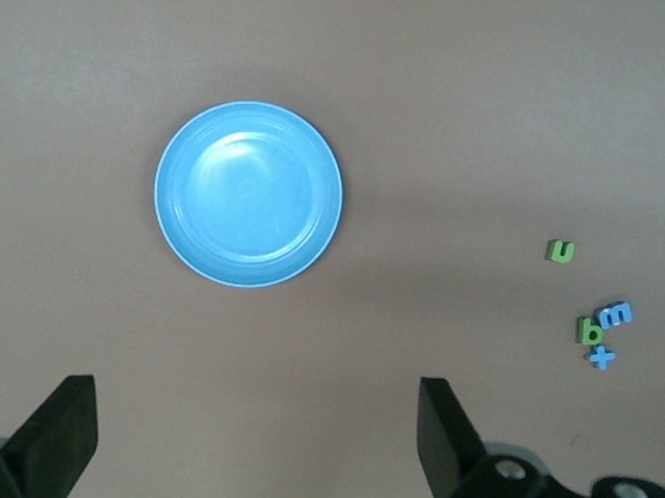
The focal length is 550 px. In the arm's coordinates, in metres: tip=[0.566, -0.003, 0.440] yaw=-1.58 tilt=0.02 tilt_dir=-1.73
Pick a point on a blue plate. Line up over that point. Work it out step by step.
Blue plate: at (248, 179)
Spot straight below the gripper: (273, 223)
Offset right in the picture ~ -0.026 m
Offset up in the picture ~ 0.049 m
Picture right, in the arm's axes = (cos(yaw), sin(yaw)) = (cos(-1.58), sin(-1.58)) = (-0.009, -1.000)
Picture up, in the arm's axes = (-sin(yaw), cos(yaw)) = (1.000, -0.009)
Move = offset right * picture right + offset up * picture up = -0.026 * (-0.009, -1.000) + 0.049 * (1.000, -0.009) = (0.049, 0.026) m
Target = tip + move = (0.566, -0.003) + (0.049, 0.026) = (0.615, 0.023) m
Length of the move = sqrt(0.049**2 + 0.026**2) = 0.055 m
Lined up already (within 0.02 m)? 0.055 >= 0.02, so no
